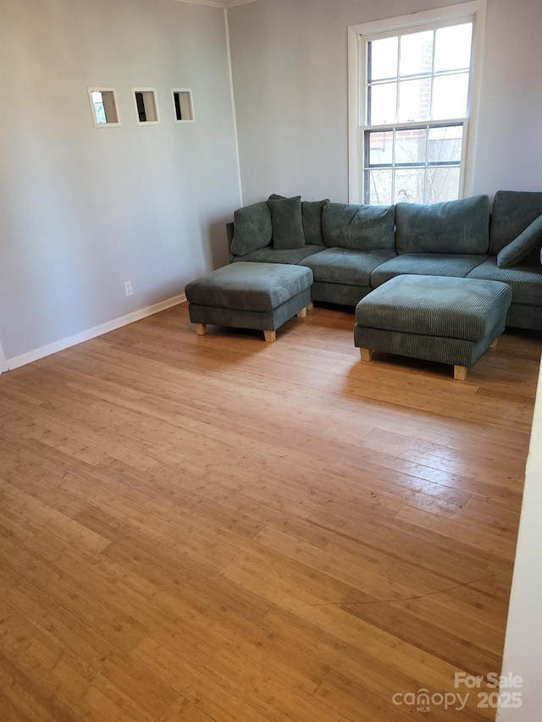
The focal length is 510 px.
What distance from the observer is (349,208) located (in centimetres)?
452

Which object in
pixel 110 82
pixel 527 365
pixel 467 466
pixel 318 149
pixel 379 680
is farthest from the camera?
pixel 318 149

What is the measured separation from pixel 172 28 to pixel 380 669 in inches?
191

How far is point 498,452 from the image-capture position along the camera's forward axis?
2.33 m

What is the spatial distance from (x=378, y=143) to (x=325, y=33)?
1026 millimetres

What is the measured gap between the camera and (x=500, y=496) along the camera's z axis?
206 cm

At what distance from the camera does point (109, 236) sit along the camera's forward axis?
416cm

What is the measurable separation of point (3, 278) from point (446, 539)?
10.6ft

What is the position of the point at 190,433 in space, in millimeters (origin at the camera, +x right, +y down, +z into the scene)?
(-426, 383, 2666)

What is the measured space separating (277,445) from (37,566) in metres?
1.15

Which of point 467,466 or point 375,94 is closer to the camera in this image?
point 467,466

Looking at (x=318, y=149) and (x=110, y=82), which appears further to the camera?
(x=318, y=149)

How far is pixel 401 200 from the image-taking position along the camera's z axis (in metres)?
4.58

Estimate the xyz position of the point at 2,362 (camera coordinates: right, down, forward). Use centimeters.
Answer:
(-190, 1, 358)

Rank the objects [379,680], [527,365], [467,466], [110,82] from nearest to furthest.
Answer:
[379,680] < [467,466] < [527,365] < [110,82]

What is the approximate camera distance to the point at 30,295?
3680mm

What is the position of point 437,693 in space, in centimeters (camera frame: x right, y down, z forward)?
(45, 90, 136)

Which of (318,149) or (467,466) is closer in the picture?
(467,466)

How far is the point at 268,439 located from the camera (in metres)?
2.56

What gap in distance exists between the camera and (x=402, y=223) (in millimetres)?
4207

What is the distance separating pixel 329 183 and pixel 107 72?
2.11 meters

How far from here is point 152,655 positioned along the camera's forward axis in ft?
4.99

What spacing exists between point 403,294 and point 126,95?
9.12ft
